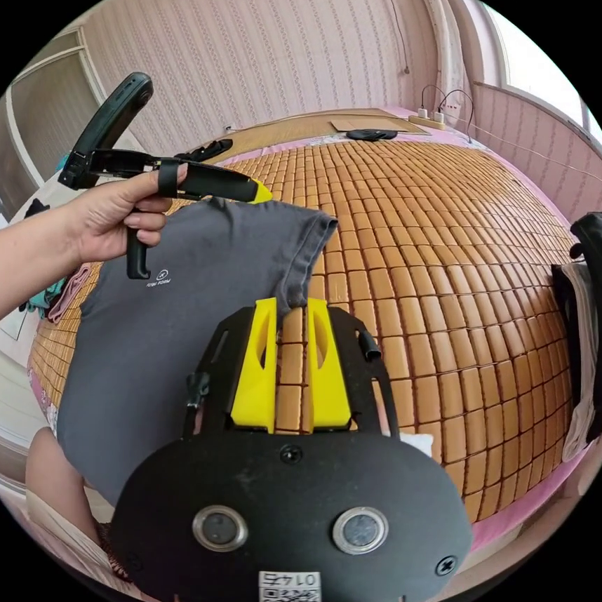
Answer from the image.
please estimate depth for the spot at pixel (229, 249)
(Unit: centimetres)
29.0

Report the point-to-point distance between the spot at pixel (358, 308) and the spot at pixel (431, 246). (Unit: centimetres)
14.1

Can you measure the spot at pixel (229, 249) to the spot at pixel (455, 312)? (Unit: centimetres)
31.3

